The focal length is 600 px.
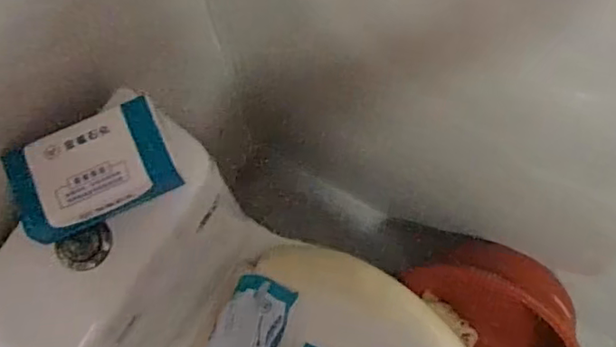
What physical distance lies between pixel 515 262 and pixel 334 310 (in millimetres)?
494

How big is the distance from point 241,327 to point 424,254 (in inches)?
23.65

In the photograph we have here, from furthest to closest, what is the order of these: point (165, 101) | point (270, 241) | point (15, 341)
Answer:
1. point (270, 241)
2. point (165, 101)
3. point (15, 341)

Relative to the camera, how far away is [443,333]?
3.078ft

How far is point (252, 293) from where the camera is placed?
2.772 feet

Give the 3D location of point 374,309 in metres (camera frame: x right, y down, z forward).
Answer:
(0.109, 0.221, 0.966)

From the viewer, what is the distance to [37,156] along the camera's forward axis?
22.80 inches

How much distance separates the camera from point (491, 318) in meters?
1.273

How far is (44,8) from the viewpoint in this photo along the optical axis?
0.586m

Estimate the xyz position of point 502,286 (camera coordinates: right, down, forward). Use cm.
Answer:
(41.7, 24.2, 127.0)

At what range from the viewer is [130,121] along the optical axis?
588mm

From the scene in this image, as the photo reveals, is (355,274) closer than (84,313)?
No

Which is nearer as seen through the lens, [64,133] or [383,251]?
[64,133]

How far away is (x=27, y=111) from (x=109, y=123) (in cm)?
10.2

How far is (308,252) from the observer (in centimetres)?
97.5

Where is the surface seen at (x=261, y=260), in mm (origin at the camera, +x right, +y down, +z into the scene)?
(-74, 140, 958)

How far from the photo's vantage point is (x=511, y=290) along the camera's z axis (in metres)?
1.261

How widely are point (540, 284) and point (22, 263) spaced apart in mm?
984

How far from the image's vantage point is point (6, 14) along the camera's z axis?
0.542 m

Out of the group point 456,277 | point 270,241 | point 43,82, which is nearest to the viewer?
point 43,82

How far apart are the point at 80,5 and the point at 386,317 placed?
640mm

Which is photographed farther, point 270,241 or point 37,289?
point 270,241

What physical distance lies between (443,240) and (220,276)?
572 millimetres
